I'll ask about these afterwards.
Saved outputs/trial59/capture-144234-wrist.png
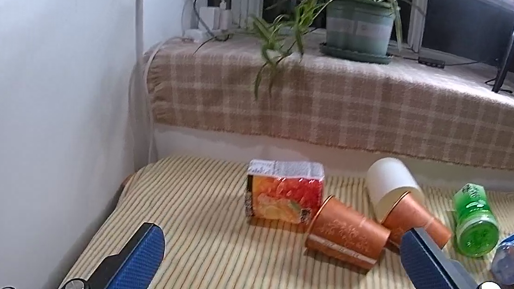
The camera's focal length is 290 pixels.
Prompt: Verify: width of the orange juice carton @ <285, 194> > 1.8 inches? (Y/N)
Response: Y

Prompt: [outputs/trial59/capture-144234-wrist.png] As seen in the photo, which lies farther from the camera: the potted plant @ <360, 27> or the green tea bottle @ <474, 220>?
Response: the potted plant

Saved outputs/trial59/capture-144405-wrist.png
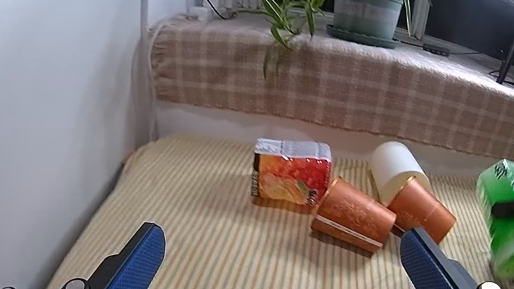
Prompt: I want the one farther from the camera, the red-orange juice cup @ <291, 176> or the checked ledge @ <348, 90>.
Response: the checked ledge

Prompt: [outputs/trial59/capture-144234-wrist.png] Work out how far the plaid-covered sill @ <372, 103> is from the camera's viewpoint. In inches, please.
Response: approximately 16.8 inches

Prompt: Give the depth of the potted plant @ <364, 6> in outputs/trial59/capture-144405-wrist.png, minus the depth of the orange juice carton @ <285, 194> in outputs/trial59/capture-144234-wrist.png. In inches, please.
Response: 4.4 inches

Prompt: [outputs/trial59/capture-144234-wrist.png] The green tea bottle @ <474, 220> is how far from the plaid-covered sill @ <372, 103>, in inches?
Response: approximately 9.2 inches

